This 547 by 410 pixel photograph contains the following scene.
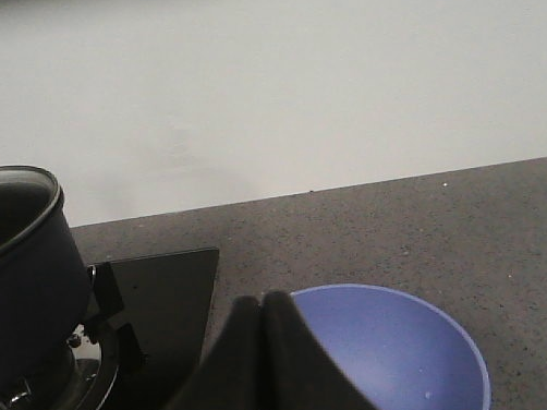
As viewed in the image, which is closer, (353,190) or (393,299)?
(393,299)

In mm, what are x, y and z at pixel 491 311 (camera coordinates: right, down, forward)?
(165, 80, 411)

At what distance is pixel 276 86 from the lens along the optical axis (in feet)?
1.91

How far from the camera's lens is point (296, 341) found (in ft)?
0.30

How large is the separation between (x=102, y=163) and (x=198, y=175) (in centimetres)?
11.0

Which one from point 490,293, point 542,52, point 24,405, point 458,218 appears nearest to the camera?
point 24,405

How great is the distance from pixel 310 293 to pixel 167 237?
10.95 inches

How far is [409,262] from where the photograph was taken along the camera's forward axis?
482 mm

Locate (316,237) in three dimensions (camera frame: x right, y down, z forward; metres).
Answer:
(0.044, 0.033, 0.543)

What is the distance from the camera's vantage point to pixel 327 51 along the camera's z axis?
56.6cm

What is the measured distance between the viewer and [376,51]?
569mm

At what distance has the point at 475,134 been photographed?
61.8 cm

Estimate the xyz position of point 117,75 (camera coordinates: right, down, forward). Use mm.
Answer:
(-168, -138, 567)

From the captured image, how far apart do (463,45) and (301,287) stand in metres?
0.32

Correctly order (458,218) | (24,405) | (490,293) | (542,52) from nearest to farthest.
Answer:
(24,405), (490,293), (458,218), (542,52)

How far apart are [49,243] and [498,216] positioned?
15.86 inches

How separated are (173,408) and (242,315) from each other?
30 mm

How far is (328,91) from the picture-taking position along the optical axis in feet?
1.92

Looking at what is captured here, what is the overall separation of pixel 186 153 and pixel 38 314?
12.26 inches

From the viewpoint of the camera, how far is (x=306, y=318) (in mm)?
364

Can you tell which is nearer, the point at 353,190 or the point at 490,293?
the point at 490,293

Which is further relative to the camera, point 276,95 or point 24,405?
point 276,95

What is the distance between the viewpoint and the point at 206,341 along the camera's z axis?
1.420ft
